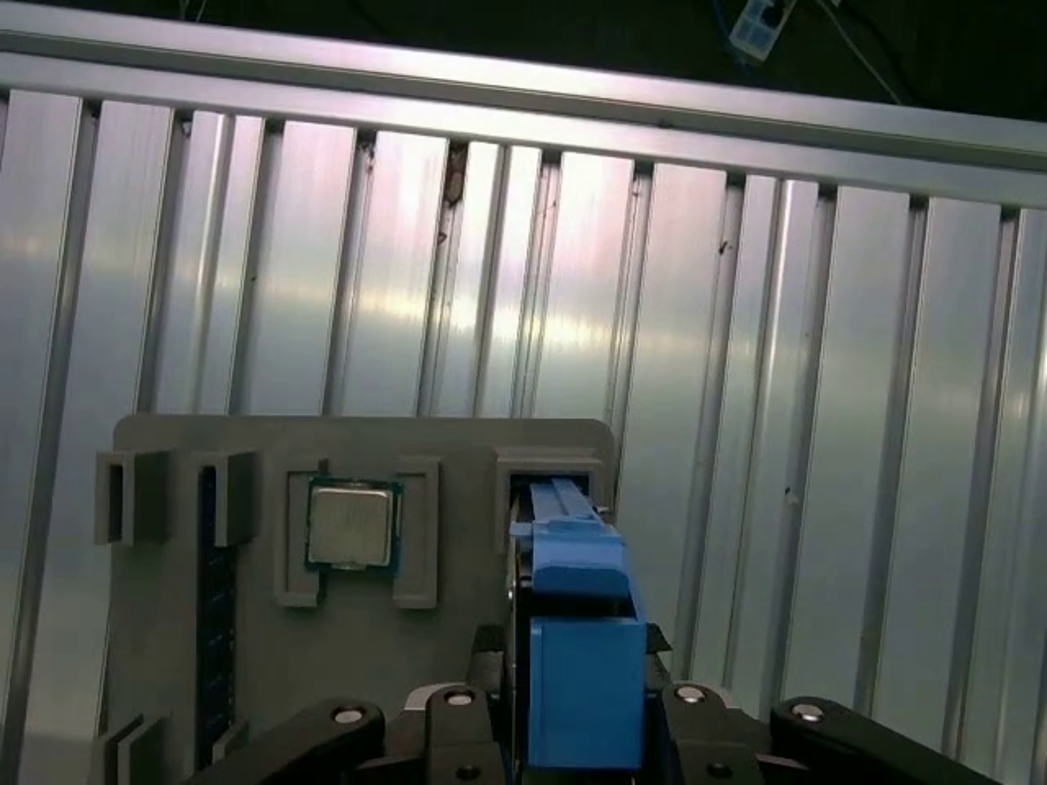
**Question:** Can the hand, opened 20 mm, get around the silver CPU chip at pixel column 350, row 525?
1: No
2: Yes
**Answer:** 1

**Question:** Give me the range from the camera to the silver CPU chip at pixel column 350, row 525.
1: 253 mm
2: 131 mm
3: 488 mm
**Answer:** 1

